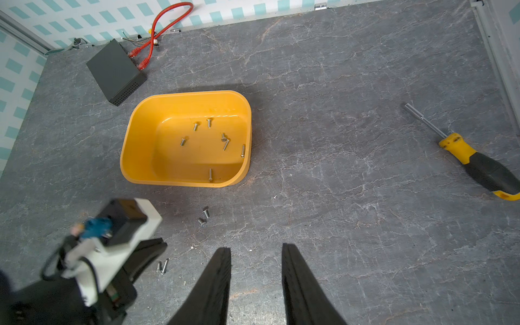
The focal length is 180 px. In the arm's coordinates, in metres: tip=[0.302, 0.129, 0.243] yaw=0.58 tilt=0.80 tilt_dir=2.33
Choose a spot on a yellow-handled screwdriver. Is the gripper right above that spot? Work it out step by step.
Yellow-handled screwdriver: pixel (454, 142)
Where the gripper would land: (281, 235)
Offset right in the image ≈ 0.270 m
Offset up in the image ≈ 0.131 m
Image right, in the arm's axes = (cos(yaw), sin(yaw)) = (cos(0.58), sin(0.58)) = (0.836, 0.548)
Image up, in the arm's axes = (-sin(yaw), cos(yaw)) = (-0.548, 0.836)
Move = offset right × image right + offset up × image up = 0.270 × (0.836, 0.548) + 0.131 × (-0.548, 0.836) = (0.154, 0.257) m
Target = tip + move = (0.302, 0.129) + (0.154, 0.257) = (0.456, 0.386) m
Distance to move = √(0.154² + 0.257²) = 0.300 m
Lined up (within 0.02 m)? 0.300 ≥ 0.02, so no
